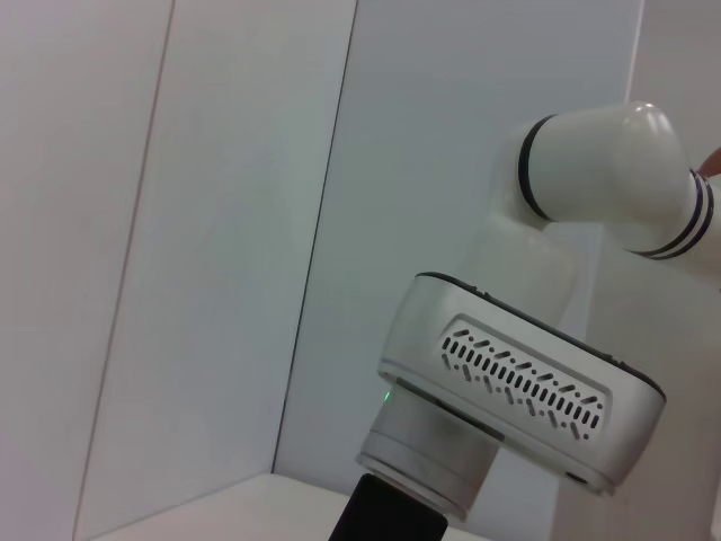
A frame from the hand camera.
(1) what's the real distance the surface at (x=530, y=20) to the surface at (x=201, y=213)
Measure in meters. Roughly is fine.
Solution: 0.54 m.
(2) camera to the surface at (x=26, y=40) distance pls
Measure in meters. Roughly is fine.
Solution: 0.48 m.
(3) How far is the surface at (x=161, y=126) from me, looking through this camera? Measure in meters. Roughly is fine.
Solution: 0.63 m.
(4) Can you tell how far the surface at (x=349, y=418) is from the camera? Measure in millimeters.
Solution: 968 mm.
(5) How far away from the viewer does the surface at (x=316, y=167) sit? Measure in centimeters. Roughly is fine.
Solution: 97 cm.
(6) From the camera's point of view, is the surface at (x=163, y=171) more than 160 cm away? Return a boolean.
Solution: False
